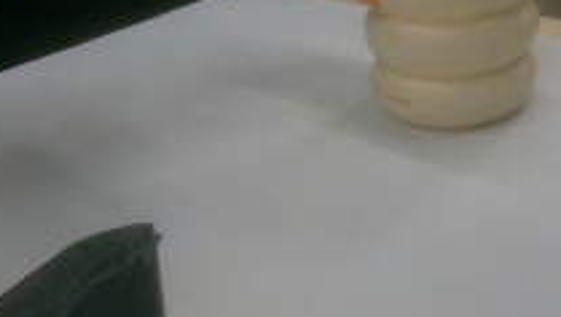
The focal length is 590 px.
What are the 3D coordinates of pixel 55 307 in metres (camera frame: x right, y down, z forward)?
(-0.024, 0.016, 0.067)

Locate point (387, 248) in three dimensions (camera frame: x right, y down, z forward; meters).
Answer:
(0.049, 0.041, 0.260)

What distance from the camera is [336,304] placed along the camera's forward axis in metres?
0.236

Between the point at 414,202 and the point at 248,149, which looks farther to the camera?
the point at 248,149

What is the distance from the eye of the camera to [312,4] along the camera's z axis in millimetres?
602

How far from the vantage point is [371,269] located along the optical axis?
0.250 meters

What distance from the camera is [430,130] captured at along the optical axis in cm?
34.5

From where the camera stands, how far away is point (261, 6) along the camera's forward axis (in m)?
0.615

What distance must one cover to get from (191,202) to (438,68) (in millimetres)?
153

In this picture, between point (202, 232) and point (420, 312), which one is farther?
point (202, 232)

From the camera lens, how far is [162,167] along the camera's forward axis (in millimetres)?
365

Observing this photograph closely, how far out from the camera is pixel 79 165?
0.388 m

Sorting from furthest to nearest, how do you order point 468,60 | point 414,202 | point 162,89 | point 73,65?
point 73,65
point 162,89
point 468,60
point 414,202

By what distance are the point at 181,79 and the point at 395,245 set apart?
0.276 meters

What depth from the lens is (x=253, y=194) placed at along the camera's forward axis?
1.051 feet

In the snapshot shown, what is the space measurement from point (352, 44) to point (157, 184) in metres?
0.219

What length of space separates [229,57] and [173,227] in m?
0.230

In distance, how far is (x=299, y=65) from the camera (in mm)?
466

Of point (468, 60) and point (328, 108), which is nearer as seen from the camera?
point (468, 60)

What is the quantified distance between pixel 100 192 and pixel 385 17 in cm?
19.0

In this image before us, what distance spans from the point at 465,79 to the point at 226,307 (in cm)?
18.0

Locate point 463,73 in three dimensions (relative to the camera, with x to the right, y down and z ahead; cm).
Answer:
(10.2, -4.7, 31.7)

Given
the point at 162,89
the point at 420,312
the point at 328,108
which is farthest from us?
the point at 162,89
